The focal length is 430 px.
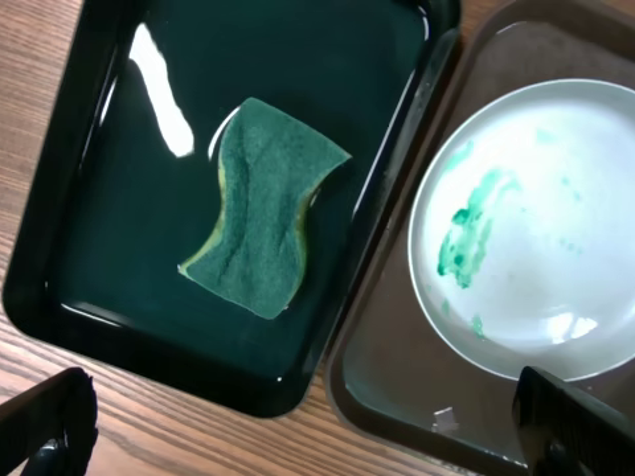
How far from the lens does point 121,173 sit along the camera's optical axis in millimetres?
268

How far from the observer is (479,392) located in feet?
0.994

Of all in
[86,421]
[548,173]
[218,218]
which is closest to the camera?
[86,421]

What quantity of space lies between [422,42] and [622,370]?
0.262 metres

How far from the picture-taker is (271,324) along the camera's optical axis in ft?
0.939

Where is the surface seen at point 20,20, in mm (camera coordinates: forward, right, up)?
(255, -182, 133)

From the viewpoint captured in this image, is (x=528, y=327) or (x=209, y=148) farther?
(x=528, y=327)

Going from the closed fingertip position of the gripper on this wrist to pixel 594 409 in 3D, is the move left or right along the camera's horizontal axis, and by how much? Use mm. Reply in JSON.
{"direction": "right", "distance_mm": 51}

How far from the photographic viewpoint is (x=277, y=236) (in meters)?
0.251

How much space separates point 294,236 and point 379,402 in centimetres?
13.9

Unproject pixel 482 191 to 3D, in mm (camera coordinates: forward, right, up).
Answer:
(278, 105, 30)

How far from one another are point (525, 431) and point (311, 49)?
9.24 inches

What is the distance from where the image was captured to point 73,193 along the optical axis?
266mm

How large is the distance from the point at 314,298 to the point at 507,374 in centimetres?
13.5

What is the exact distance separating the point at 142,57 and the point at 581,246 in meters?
0.305

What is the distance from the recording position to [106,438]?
299mm

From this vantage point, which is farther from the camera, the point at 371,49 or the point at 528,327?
the point at 528,327

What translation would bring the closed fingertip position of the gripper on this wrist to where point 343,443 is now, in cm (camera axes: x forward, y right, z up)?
(21.1, 2.2, -11.3)

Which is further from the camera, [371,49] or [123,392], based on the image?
[123,392]

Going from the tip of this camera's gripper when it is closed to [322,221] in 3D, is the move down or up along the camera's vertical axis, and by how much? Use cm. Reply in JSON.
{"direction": "up", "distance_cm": 4.5}

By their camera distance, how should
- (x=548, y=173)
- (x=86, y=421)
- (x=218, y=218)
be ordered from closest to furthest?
(x=86, y=421) → (x=218, y=218) → (x=548, y=173)

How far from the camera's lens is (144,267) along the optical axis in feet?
0.910

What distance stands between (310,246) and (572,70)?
197 mm

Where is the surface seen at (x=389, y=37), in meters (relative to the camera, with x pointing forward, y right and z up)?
(0.261, 0.044, 0.122)

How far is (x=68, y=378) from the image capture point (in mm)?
85

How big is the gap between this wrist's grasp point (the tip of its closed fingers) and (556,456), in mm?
52

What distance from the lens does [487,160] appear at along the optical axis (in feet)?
0.901
